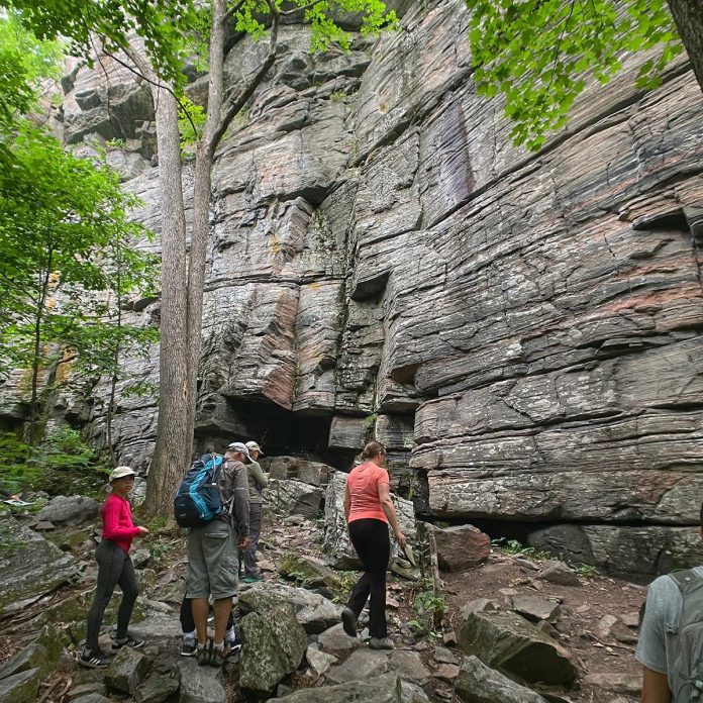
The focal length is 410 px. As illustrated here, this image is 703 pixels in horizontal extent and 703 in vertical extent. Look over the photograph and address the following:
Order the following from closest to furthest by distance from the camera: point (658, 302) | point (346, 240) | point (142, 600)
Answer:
point (142, 600)
point (658, 302)
point (346, 240)

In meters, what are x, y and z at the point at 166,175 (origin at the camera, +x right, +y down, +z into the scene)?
(-4.92, -4.68, 10.92)

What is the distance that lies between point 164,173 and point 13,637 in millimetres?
10226

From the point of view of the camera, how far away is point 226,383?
1307cm

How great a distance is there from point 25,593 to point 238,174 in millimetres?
16599

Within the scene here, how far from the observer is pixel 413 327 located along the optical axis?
1070 centimetres

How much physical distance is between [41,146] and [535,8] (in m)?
8.47

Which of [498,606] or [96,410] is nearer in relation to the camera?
[498,606]

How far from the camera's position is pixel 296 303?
47.9 feet

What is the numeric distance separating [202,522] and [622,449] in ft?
20.8

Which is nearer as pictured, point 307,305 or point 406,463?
point 406,463

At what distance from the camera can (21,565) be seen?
5.64 m

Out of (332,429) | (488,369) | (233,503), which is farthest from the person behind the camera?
(332,429)

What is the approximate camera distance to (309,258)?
50.7 feet

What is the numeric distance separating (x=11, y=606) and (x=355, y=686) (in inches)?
186

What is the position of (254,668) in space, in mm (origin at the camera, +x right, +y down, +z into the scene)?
(-795, 2584, 3357)

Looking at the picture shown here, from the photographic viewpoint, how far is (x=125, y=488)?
443 centimetres

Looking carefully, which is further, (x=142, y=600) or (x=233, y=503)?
(x=142, y=600)

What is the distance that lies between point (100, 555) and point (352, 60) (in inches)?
851

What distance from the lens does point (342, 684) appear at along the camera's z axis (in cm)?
304

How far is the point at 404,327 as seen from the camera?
35.8ft

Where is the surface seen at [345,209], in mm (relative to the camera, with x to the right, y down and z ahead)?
(-211, -5395, 15641)

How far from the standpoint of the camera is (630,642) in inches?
165
